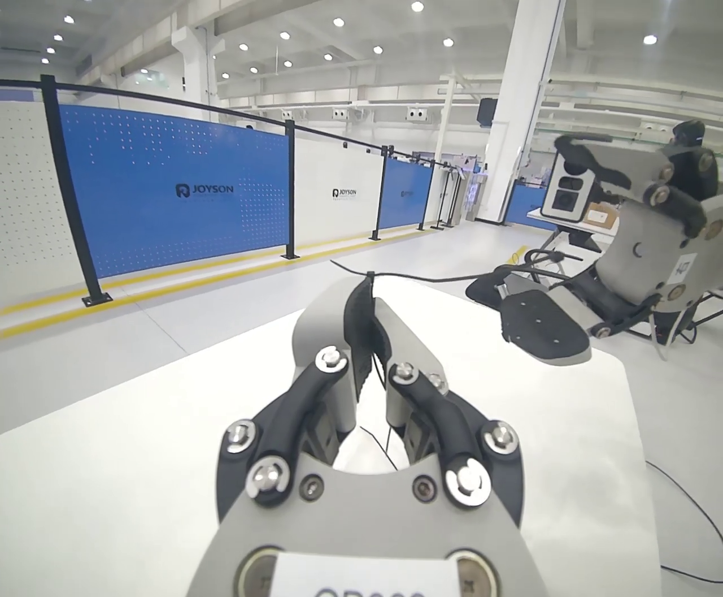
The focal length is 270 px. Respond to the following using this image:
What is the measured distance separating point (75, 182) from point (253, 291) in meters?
1.083

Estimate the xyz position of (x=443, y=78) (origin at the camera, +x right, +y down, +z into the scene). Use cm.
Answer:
(130.4, -379.5, 448.3)

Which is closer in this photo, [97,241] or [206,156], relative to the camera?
[97,241]

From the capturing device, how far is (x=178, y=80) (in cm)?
436.5

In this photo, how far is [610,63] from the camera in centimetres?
363.6

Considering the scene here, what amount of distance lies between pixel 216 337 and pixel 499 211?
441.7 cm

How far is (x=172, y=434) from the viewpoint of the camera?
28.5cm

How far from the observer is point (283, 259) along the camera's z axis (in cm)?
254.0

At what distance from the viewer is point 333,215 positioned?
9.645ft

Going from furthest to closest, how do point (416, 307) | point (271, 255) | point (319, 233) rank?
point (319, 233) → point (271, 255) → point (416, 307)

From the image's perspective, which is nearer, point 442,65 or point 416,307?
point 416,307

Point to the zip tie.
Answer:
(395, 276)

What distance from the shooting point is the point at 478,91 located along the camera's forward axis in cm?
442.3

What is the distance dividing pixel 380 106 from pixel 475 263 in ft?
13.202

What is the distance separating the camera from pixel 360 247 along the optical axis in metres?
3.267

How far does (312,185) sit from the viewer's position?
2583mm

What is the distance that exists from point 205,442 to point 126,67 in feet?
24.285

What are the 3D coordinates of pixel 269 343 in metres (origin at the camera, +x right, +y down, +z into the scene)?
(-0.164, 0.075, 0.448)
